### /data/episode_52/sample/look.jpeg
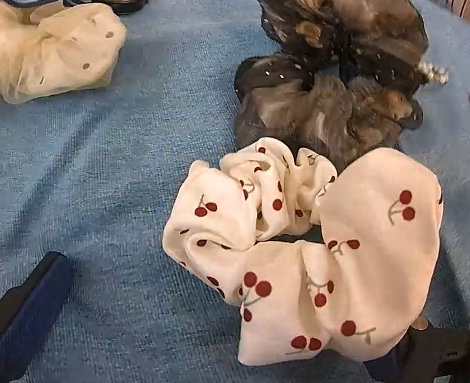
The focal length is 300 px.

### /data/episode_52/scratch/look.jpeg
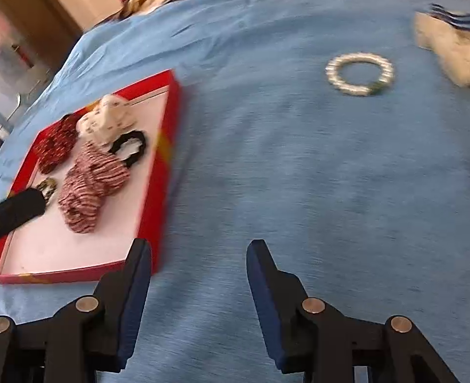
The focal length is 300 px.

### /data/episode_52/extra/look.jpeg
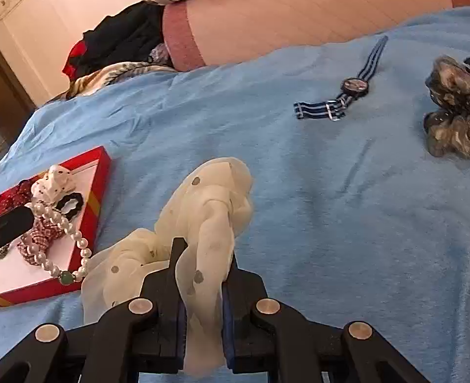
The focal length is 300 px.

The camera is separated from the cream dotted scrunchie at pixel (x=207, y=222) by 10.9 cm.
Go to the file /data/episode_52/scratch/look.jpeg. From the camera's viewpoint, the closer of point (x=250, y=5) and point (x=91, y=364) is point (x=91, y=364).
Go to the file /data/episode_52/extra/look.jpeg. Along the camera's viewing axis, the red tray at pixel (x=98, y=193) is 39.3 cm out.
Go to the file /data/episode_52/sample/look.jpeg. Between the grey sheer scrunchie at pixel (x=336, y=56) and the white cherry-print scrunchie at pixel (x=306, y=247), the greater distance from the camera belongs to the grey sheer scrunchie.
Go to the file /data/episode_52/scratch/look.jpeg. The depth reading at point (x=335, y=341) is 6.7 cm.
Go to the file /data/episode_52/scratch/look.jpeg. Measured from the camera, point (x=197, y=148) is 29.4 cm away.
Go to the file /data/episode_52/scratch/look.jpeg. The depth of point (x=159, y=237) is 24.0 cm.
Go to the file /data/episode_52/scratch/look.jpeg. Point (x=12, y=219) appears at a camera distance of 13.4 cm.
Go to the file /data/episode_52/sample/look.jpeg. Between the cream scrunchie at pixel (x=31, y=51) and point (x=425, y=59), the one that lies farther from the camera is point (x=425, y=59).
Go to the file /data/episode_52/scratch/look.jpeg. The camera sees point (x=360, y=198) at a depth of 19.9 cm.
